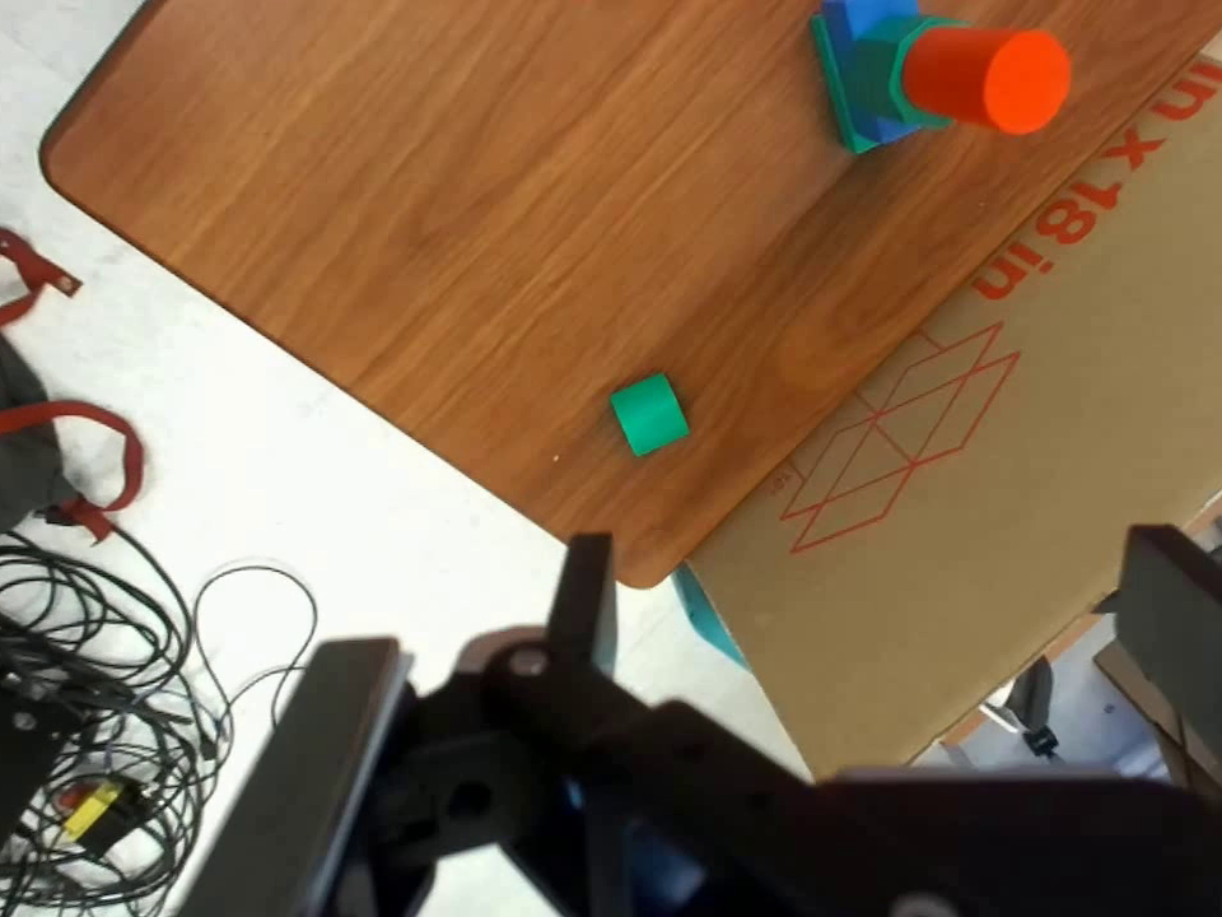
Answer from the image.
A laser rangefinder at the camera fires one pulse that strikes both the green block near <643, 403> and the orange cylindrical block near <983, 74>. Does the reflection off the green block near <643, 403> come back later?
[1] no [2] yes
[2]

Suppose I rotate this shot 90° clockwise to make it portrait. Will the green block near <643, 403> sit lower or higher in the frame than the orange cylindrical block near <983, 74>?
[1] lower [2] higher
[2]

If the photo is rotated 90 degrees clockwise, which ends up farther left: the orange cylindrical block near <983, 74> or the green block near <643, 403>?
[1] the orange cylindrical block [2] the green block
[2]

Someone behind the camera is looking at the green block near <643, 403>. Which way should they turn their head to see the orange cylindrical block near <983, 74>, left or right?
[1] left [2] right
[2]

